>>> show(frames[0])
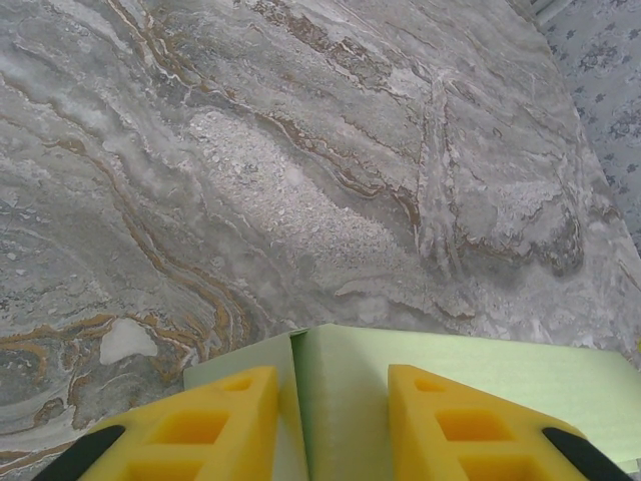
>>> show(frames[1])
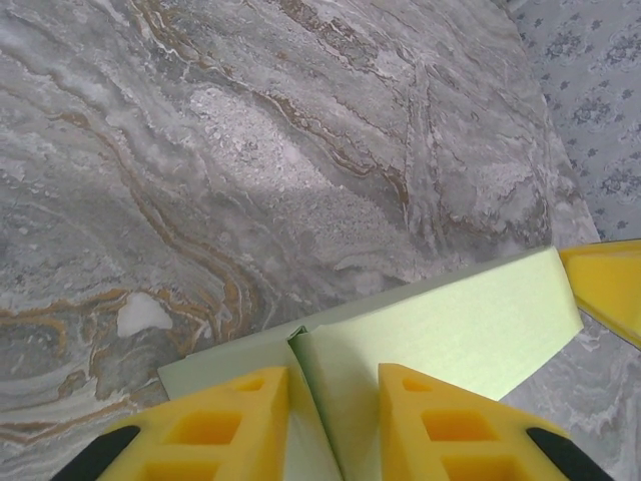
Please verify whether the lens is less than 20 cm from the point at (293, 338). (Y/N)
Y
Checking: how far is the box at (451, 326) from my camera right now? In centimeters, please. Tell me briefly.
The depth is 11.9 cm.
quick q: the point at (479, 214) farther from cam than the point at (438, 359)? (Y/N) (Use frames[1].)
Y
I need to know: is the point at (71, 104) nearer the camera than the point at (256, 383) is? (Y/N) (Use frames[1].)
N
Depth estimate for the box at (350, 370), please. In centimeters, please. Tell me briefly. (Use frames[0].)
Somewhere near 9.3 cm.
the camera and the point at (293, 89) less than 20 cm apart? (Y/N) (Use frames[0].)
N
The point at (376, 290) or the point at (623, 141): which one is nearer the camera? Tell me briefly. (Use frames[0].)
The point at (376, 290), it seems.
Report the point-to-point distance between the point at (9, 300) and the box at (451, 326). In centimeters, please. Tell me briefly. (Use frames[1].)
15.3 cm
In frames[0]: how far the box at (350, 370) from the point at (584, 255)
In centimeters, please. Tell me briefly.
They're about 41.5 cm apart.
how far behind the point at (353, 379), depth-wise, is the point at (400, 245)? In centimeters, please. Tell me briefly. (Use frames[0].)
17.5 cm farther.
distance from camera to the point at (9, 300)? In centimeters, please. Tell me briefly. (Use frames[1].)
14.0 cm from the camera.
